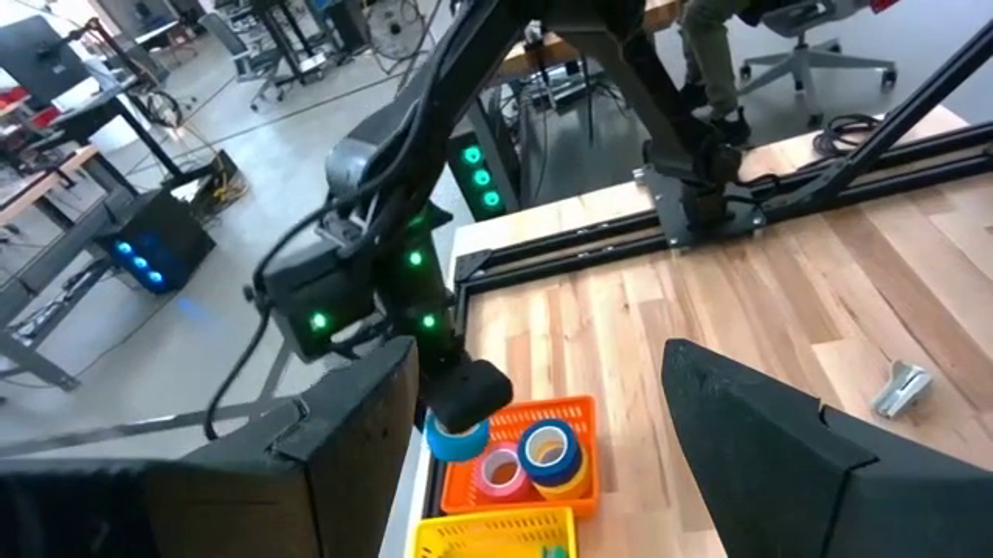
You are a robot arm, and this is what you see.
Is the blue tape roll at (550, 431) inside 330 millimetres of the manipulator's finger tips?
nope
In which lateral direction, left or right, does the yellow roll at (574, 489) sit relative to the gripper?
right
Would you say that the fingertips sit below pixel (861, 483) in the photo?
nope
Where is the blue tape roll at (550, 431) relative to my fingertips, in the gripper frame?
right: 39 millimetres, down: 260 millimetres and forward: 331 millimetres
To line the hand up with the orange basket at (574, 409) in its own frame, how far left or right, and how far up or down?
right: 67 millimetres and down: 248 millimetres
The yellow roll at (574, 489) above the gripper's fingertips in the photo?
nope
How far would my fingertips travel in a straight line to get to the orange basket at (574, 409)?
436 millimetres
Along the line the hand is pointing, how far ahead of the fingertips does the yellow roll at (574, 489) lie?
285 millimetres
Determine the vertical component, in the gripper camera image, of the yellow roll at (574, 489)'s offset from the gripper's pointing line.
down: 291 millimetres
